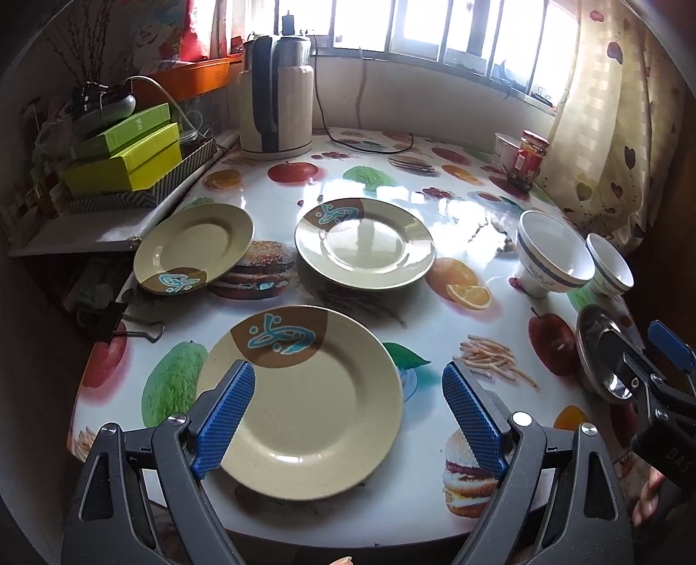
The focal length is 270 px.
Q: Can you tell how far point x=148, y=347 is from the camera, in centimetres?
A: 19.2 cm.
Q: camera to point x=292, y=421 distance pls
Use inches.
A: 6.6 in.
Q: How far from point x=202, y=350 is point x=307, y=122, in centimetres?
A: 42.5 cm.
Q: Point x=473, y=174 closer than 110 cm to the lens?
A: Yes.
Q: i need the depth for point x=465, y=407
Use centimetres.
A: 8.6 cm.
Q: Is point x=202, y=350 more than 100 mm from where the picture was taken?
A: Yes.
